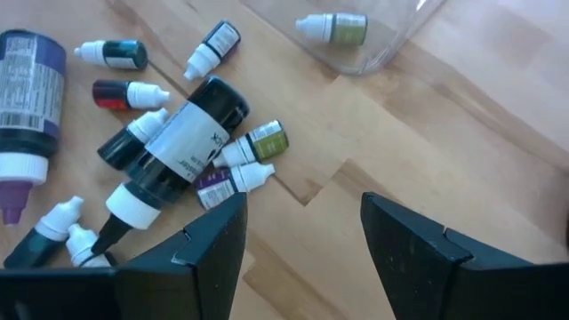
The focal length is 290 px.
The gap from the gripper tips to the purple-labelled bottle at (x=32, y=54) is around 202 millimeters.
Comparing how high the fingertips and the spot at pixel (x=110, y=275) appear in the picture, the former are higher.
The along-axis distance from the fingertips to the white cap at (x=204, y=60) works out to 112 millimeters.
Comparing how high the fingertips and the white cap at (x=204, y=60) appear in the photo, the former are lower.
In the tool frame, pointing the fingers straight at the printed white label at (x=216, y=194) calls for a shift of 49 millimeters left and 22 millimeters down.
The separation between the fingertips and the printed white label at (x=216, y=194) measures 77 millimeters.
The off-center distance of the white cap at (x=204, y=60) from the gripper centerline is 64 millimeters left.
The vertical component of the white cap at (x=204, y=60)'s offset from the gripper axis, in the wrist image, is 50 millimeters up.
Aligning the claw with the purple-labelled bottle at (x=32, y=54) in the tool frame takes 169 millimeters left and 54 millimeters up.
